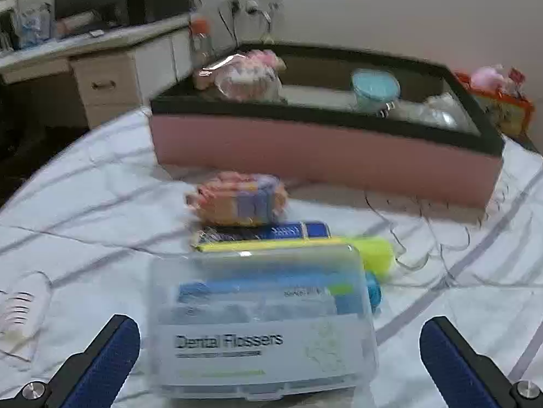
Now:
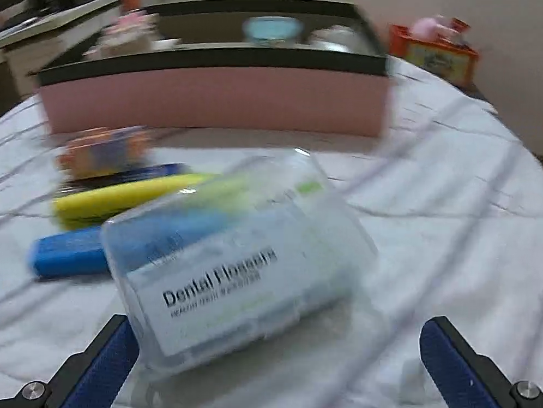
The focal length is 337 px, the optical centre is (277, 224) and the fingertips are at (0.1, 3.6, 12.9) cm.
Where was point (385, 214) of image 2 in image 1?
[495, 283]
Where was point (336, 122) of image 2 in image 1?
[450, 192]
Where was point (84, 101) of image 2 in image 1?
[197, 137]
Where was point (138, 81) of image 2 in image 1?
[257, 127]
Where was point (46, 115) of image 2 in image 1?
[151, 143]
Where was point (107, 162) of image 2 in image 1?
[252, 213]
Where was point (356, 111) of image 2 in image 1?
[469, 184]
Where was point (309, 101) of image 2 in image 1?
[431, 172]
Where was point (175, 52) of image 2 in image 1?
[302, 108]
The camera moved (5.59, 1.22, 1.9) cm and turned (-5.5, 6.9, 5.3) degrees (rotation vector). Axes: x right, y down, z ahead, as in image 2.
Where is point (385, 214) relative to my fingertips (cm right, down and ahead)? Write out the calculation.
Same point in image 1: (495, 283)
Lens distortion: too large to triangulate
Estimated depth ≈ 16.5 cm
Right of the camera ≈ 5.5 cm
Down from the camera ≈ -0.5 cm
Offset = (right, down, depth) - fingertips = (5.5, -0.5, 16.5) - (0.1, 3.6, 12.9) = (5.4, -4.1, 3.6) cm
Would closing now pinch that exact spot? no
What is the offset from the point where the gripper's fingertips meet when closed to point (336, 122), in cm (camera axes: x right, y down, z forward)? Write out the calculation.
Same point in image 1: (450, 192)
Lens distortion: too large to triangulate
Estimated depth ≈ 21.4 cm
Right of the camera ≈ 3.9 cm
Down from the camera ≈ -6.8 cm
Offset = (right, down, depth) - fingertips = (3.9, -6.8, 21.4) - (0.1, 3.6, 12.9) = (3.8, -10.4, 8.5) cm
Would closing now pinch that exact spot? no
